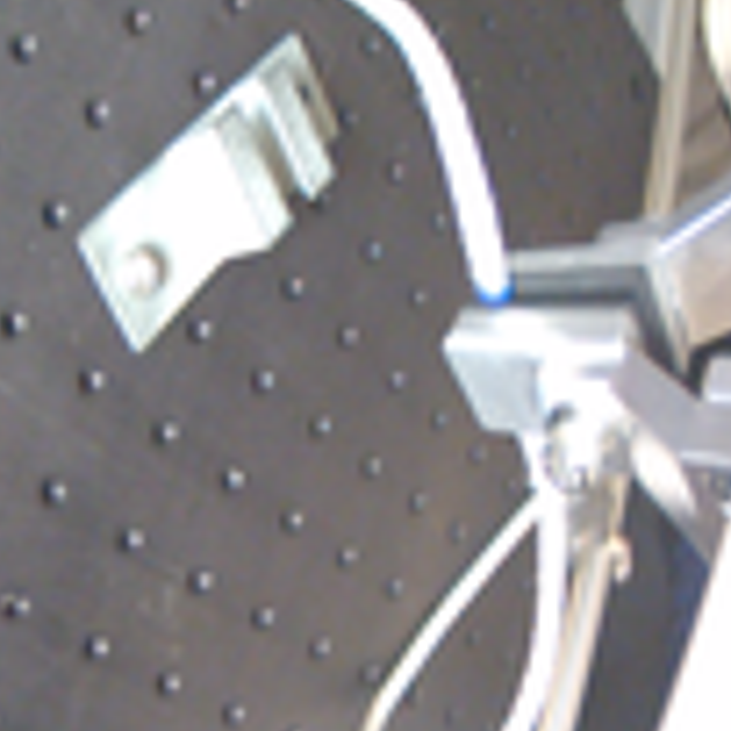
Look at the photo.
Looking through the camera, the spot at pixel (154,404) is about 20 cm away.
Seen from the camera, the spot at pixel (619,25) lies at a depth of 37 cm.
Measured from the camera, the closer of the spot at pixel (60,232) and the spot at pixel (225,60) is the spot at pixel (60,232).
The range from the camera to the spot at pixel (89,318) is 19 cm.
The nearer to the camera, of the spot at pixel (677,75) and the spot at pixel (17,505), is the spot at pixel (17,505).
